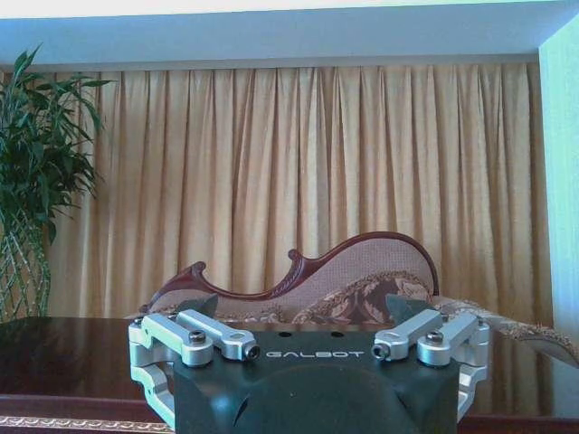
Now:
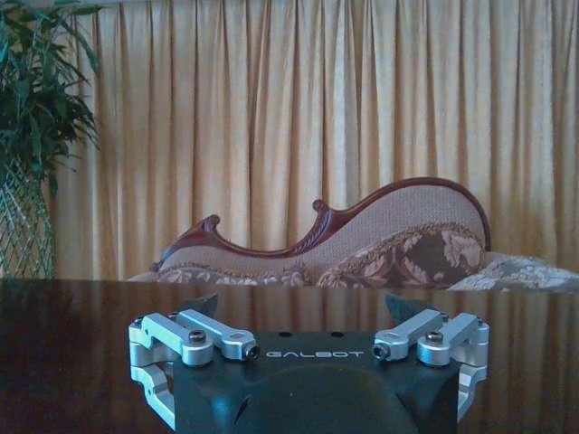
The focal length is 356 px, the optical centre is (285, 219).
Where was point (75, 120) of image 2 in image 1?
[76, 174]
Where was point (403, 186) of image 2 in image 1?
[365, 239]
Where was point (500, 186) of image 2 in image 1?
[449, 238]
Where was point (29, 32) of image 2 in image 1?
[44, 99]
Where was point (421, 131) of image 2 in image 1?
[382, 189]
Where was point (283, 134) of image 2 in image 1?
[263, 189]
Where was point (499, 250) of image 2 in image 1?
[449, 293]
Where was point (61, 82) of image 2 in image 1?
[68, 142]
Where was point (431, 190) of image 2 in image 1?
[388, 242]
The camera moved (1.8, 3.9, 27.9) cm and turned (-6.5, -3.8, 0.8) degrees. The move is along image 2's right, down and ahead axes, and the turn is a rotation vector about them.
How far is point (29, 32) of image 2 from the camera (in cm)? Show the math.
In image 1: (44, 99)
Lens distortion: small
With the camera's turn undone = (44, 99) rotated by (6.5, 3.8, -0.8) degrees = (65, 62)
Parallax in x = 65 - 29 = 36 px
Pixels from centre = 65 - 285 = -220 px
Depth = (focal length · move right - pixels from centre · move ahead) / parallax = (356 · 1.8 - (-220) · 27.9) / 36 = (640.8 - (-6138)) / 36 = 6778.8 / 36 = 188.3 cm
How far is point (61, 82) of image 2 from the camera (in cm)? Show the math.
In image 1: (68, 142)
Lens distortion: small
With the camera's turn undone = (68, 142) rotated by (6.5, 3.8, -0.8) degrees = (92, 105)
Parallax in x = 92 - 61 = 31 px
Pixels from centre = 92 - 285 = -193 px
Depth = (focal length · move right - pixels from centre · move ahead) / parallax = (356 · 1.8 - (-193) · 27.9) / 31 = (640.8 - (-5384.7)) / 31 = 6025.5 / 31 = 194.4 cm
